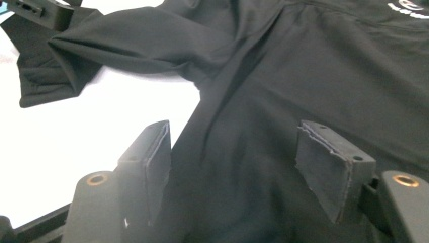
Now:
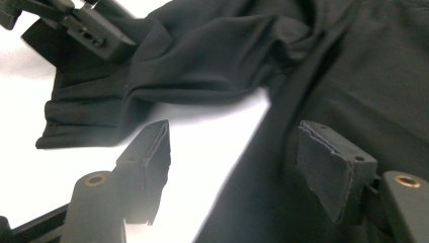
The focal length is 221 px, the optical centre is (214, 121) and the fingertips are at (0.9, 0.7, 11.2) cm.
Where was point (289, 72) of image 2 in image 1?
[214, 75]
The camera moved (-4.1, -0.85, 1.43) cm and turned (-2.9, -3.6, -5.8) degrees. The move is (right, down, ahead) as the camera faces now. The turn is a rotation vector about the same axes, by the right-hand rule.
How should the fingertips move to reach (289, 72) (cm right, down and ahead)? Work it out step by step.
Same point in image 1: (214, 75)
Lens distortion: small
With the camera's turn undone = (214, 75) rotated by (2.9, 3.6, 5.8) degrees = (233, 64)
Disparity in x = 233 − 289 = -56 px
Pixels from centre = 233 − 214 = 19 px
Depth = (focal length × move right − pixels from centre × move ahead) / disparity = (221 × (-4.1) − 19 × 1.43) / (-56) = (-906.1 − 27.17) / (-56) = -933.27 / (-56) = 16.7 cm
Right of the camera = (x − centre x) × depth / focal length = (289 − 214) × 16.7 / 221 = 5.7 cm
Down from the camera = (y − centre y) × depth / focal length = (72 − 121) × 16.7 / 221 = -3.7 cm
Offset = (right, down, depth) − fingertips = (5.7, -3.7, 16.7) − (0.9, 0.7, 11.2) = (4.8, -4.4, 5.5) cm
Would the fingertips close on that exact spot? no
